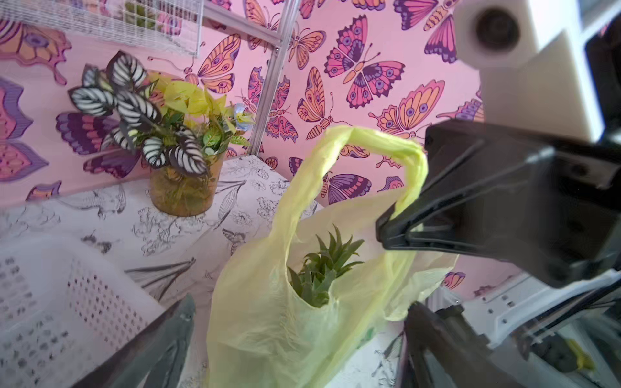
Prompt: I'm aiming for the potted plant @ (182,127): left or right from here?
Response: left

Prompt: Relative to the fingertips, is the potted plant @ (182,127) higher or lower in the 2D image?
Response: higher

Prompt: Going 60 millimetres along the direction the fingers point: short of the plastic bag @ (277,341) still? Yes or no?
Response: no

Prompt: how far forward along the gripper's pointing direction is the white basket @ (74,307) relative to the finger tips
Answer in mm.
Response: approximately 137 millimetres

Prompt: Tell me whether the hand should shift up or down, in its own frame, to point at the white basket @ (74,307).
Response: down

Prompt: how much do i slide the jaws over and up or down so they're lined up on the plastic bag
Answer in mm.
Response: left: 18 millimetres / down: 83 millimetres

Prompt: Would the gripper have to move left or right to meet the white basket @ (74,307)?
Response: left

